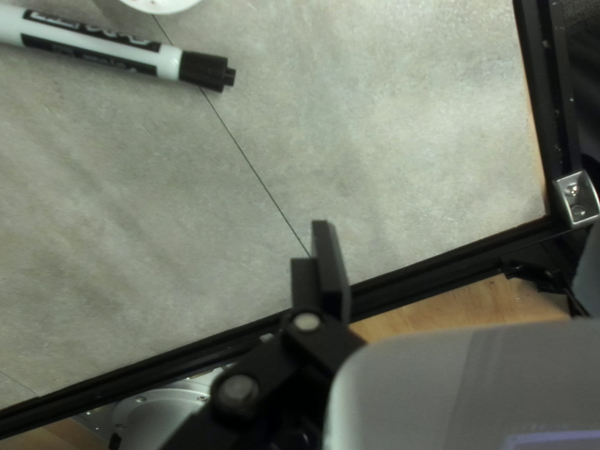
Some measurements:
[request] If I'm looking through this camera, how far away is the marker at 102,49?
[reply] approx. 8.5 in
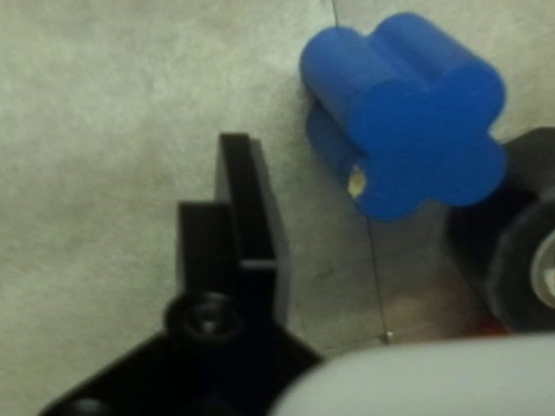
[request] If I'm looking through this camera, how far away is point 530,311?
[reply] approx. 9.9 in
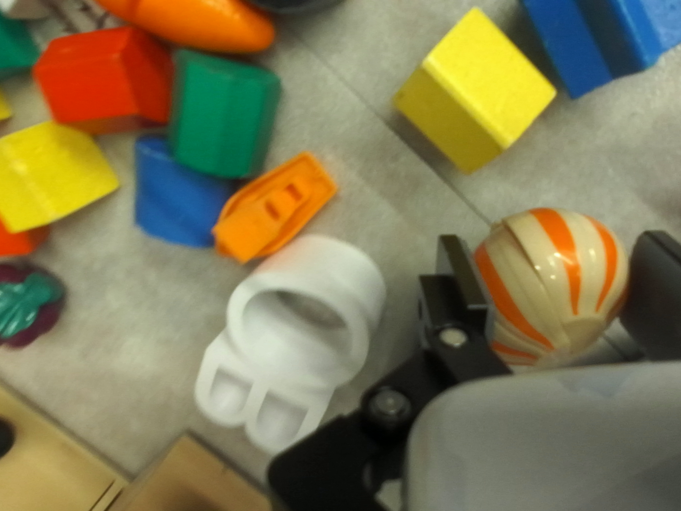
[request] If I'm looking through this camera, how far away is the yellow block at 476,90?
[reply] approx. 6.2 in
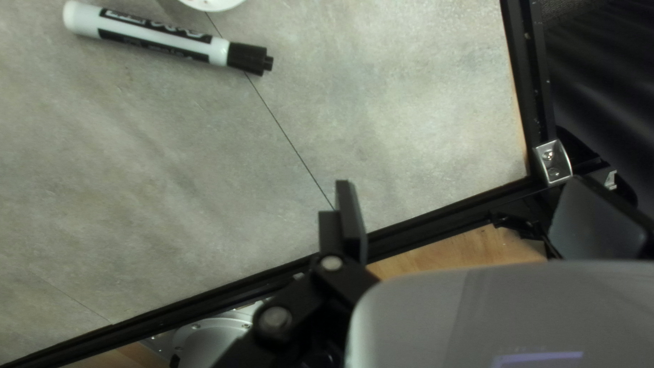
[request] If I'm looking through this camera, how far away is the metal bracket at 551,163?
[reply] approx. 11.2 in
